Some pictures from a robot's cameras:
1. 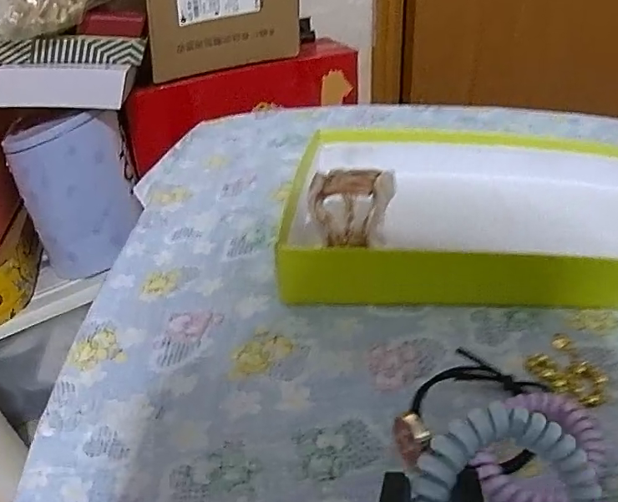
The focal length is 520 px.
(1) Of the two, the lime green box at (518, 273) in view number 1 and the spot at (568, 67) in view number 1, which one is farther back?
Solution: The spot at (568, 67) in view number 1 is the farther one.
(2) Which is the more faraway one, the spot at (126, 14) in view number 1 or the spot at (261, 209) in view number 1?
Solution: The spot at (126, 14) in view number 1 is deeper.
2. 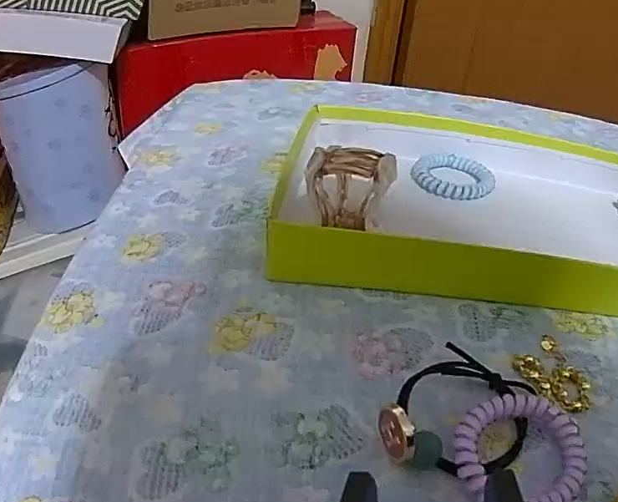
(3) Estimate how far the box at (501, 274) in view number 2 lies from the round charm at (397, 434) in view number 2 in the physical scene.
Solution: I get 10.0 cm.
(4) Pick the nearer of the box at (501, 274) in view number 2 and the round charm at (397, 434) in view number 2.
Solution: Going with the round charm.
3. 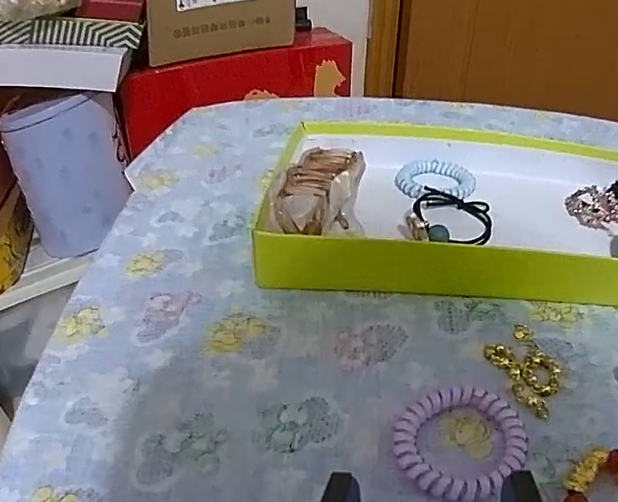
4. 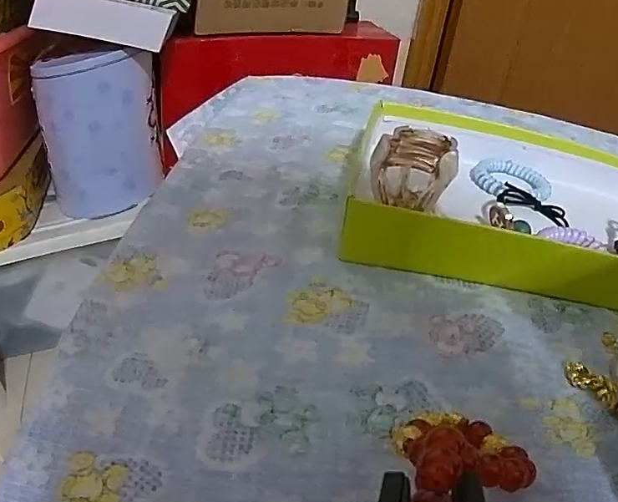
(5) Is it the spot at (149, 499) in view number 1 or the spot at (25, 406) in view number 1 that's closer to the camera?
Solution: It's the spot at (149, 499) in view number 1.
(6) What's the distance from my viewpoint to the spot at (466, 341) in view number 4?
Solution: I'd estimate 20.2 cm.
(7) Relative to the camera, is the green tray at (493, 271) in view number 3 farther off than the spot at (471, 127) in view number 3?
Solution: no
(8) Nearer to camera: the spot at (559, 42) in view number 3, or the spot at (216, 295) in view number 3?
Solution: Looks like the spot at (216, 295) in view number 3.
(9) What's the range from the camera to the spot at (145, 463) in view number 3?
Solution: The spot at (145, 463) in view number 3 sits about 18.4 cm away.
